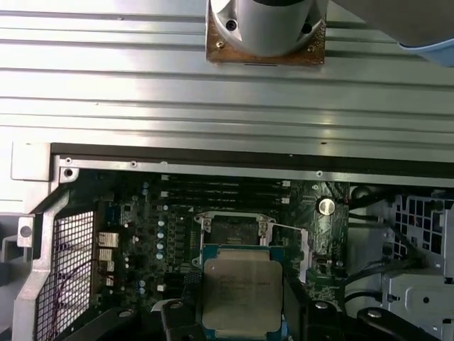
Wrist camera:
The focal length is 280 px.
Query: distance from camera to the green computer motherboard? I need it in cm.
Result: 35.7 cm.
